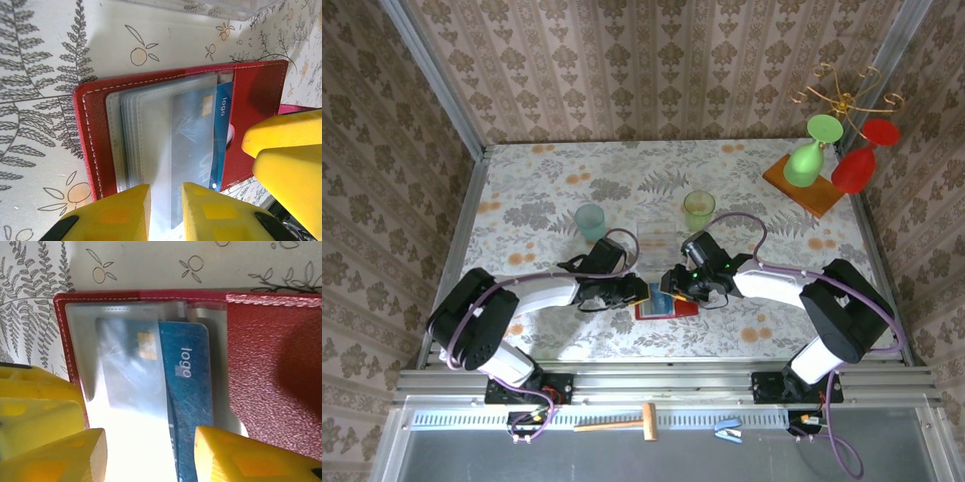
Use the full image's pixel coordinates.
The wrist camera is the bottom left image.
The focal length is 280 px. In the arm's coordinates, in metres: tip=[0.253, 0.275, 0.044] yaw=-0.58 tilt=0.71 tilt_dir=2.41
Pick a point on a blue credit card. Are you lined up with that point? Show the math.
Blue credit card: pixel (192, 392)
Where the gripper would land if it went straight down: (184, 412)
Error right in the image: about 0.003 m
Error up in the image: about 0.010 m
Image right, in the arm's axes = (cos(yaw), sin(yaw)) = (cos(-0.58), sin(-0.58)) = (0.836, -0.548)
Image up, in the arm's axes = (-sin(yaw), cos(yaw)) = (0.548, 0.836)
Move = error right * image right + error up * image up = 0.003 * (0.836, -0.548) + 0.010 * (0.548, 0.836) = (0.008, 0.007) m
New position = tip + move = (0.253, 0.275) + (0.008, 0.007) = (0.261, 0.282) m
Length of the move = sqrt(0.008^2 + 0.007^2) = 0.011 m
Lined up (within 0.02 m)? 0.011 < 0.02, so yes
